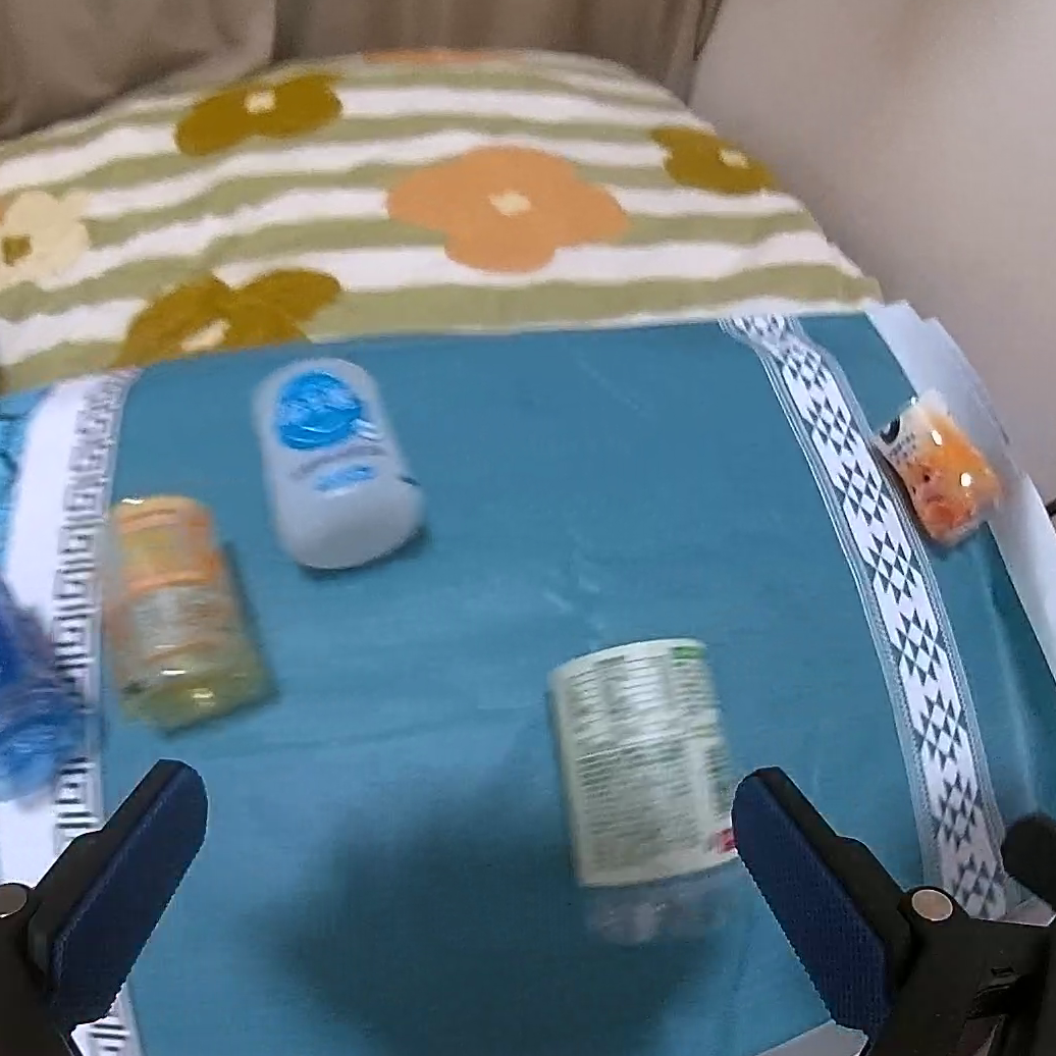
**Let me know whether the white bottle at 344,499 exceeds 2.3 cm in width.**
Yep

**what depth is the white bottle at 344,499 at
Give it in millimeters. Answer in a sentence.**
The distance between the lens and the white bottle at 344,499 is 233 mm.

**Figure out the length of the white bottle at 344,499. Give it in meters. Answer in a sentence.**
Based on the photo, the length of the white bottle at 344,499 is estimated at 0.092 m.

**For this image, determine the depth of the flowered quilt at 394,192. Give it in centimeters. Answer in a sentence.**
The flowered quilt at 394,192 has a depth from the camera of 66.1 cm.

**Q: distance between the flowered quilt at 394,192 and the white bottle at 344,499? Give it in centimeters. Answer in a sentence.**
The distance separating the flowered quilt at 394,192 and the white bottle at 344,499 is roughly 62.8 cm.

